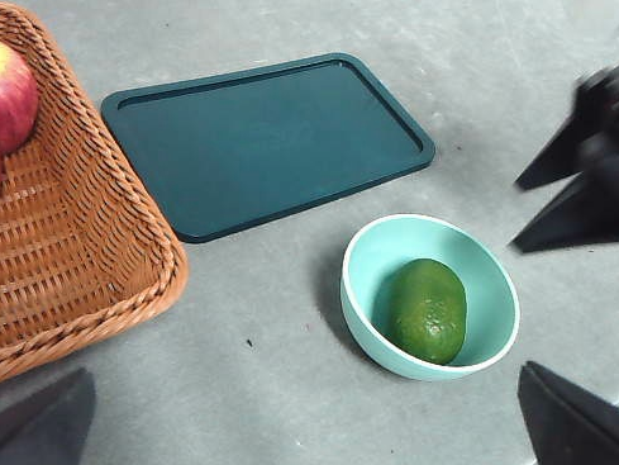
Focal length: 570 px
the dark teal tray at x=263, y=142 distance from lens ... 49.3 cm
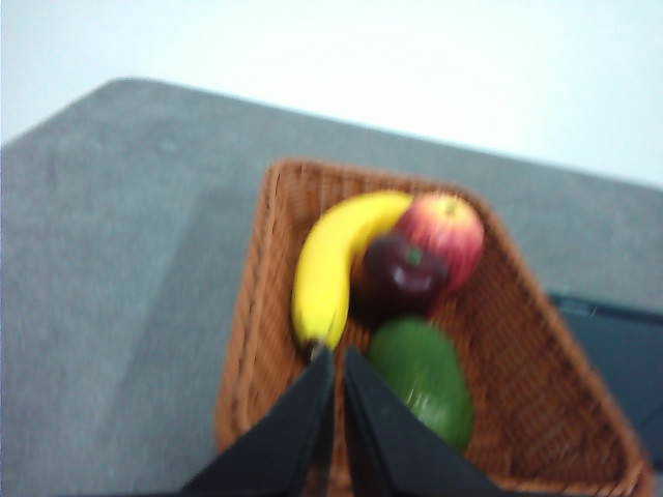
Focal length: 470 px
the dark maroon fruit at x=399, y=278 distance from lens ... 28.9 cm
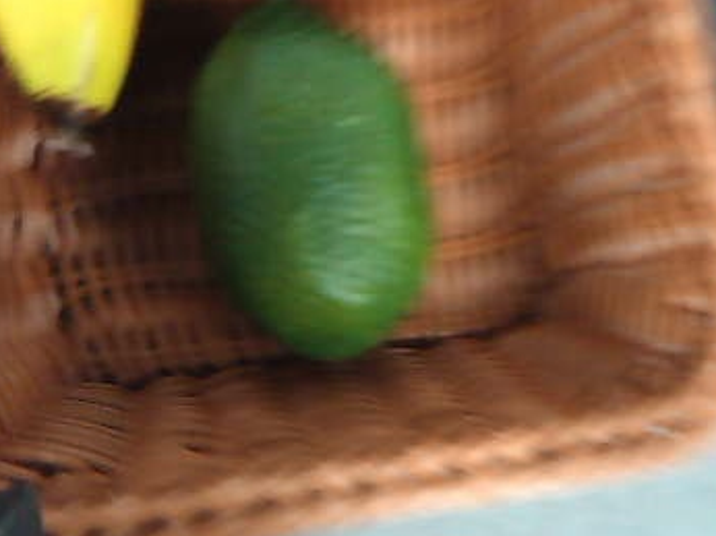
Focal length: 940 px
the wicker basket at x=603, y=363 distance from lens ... 22.7 cm
